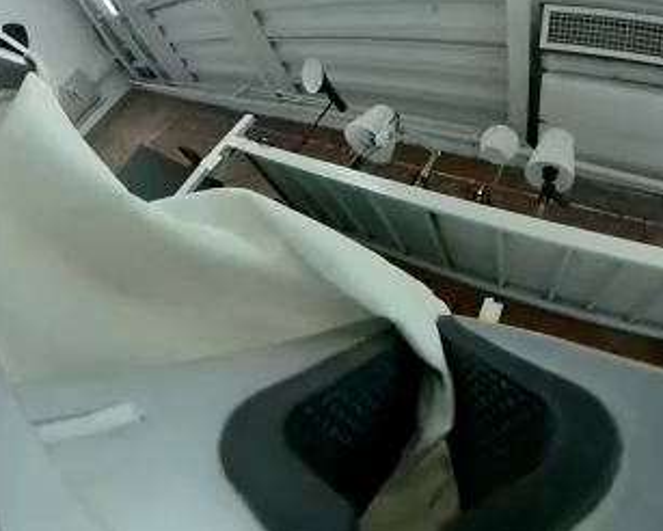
Roughly how far is point [389, 113] from point [661, 206] in the actual scene in metres? 1.36
Roughly how far is point [564, 139] from point [573, 186] in the actual scene in metres? 0.65
Roughly how far is point [335, 206] from point [420, 11] in the actual scene in metres? 1.08
